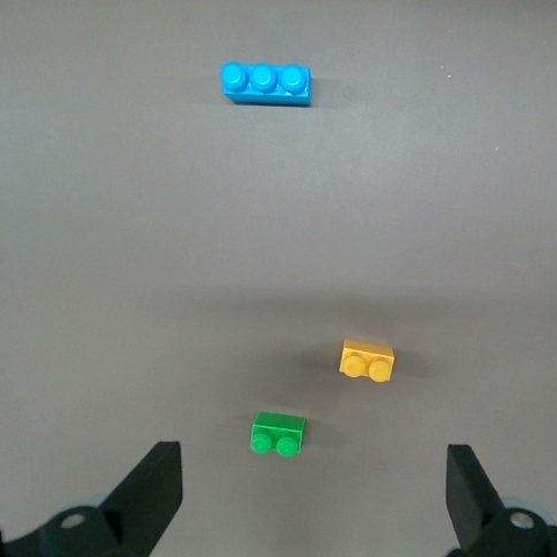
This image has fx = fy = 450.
Query: In which direction, rightward or leftward from the camera, would a sideways sweep of the green two-stud brick at (277, 432) bring it into contact with the yellow block at (362, 359)? Answer in JSON.
Result: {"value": "rightward"}
Query: If a robot asked for the rightmost of the yellow block at (362, 359) and the green two-stud brick at (277, 432) picked the yellow block at (362, 359), did it make a mistake? Answer in JSON.
Result: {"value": "no"}
